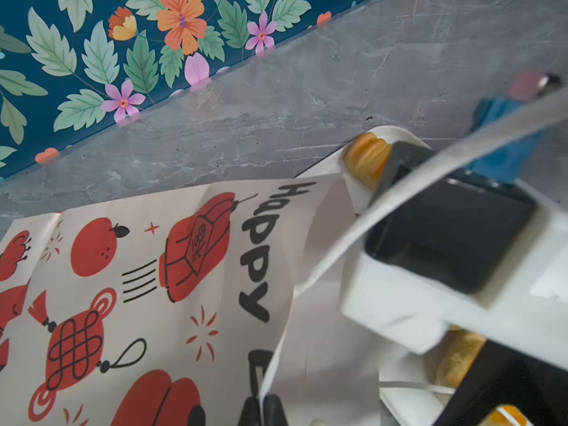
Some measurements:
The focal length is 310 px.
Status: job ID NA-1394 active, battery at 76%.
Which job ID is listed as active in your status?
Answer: NA-1394
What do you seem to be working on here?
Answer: I seem to be handling the printed paper bag, perhaps to pack the golden-brown items, though the photo alone doesn't confirm that.
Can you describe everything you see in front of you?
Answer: A pale paper bag printed with red festive designs and dark lettering lies on a grey, marbled surface, with a dark teal floral cloth or mat behind it. On the right, a white tray holding golden-brown, bread-like items is partly hidden by a white and black device with a blue part. A blurry pale strip or cable crosses the view, and small dark tips show at the bottom edge.
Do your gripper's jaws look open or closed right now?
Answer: The dark tips at the bottom edge are close together, so my gripper looks closed or nearly closed.
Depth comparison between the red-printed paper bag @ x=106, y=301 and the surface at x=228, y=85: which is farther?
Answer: the surface at x=228, y=85
